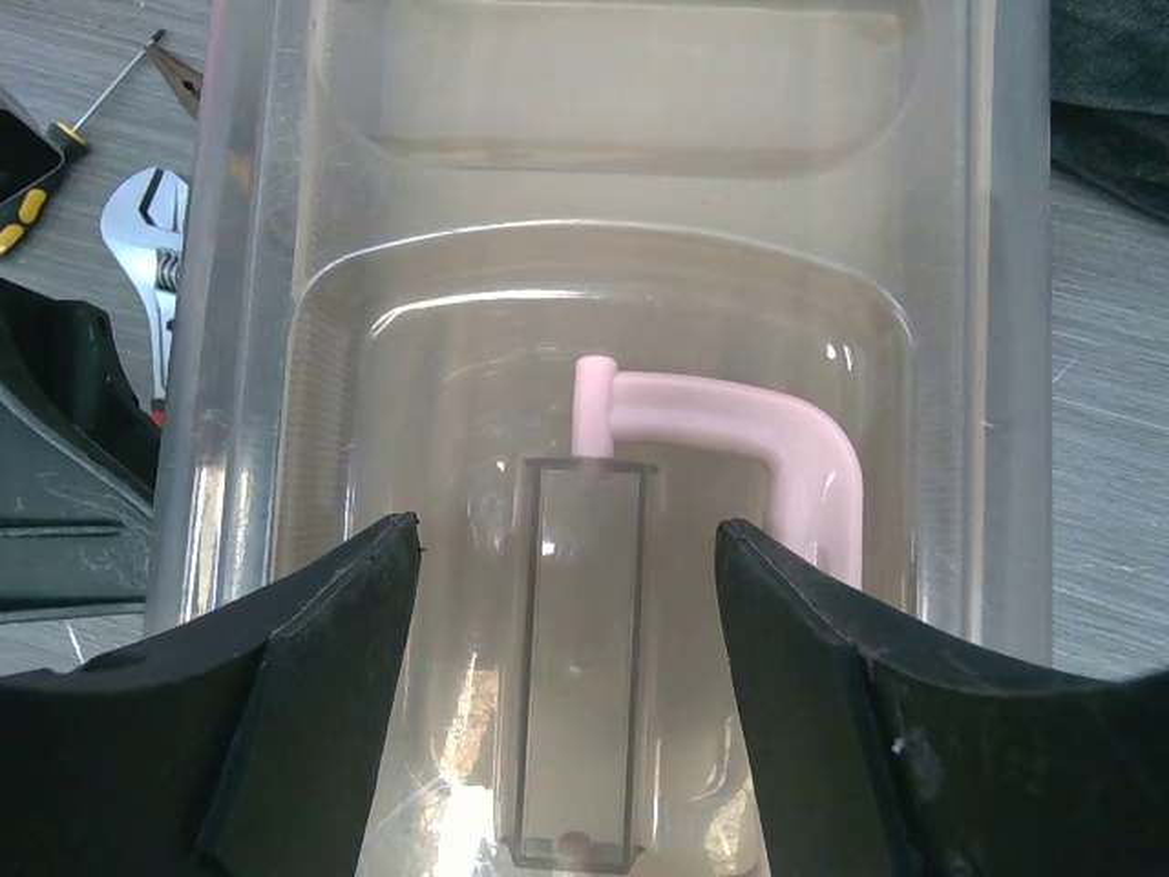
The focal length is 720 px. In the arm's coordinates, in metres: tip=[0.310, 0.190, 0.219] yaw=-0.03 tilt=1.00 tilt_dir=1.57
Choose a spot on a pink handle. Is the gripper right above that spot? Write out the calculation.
Pink handle: at (780, 430)
Where the gripper would land: (592, 534)
Gap right in the image ≈ 0.042 m
Gap up in the image ≈ 0.019 m
Image right, in the arm's axes = (cos(yaw), sin(yaw)) = (cos(-0.03), sin(-0.03)) = (1.000, -0.030)
Image up, in the arm's axes = (-sin(yaw), cos(yaw)) = (0.030, 1.000)
Move = gap right × image right + gap up × image up = 0.042 × (1.000, -0.030) + 0.019 × (0.030, 1.000) = (0.043, 0.018) m
Target = tip + move = (0.310, 0.190) + (0.043, 0.018) = (0.353, 0.208) m
Distance to move = √(0.043² + 0.018²) = 0.047 m
Lined up (within 0.02 m)? 0.047 ≥ 0.02, so no
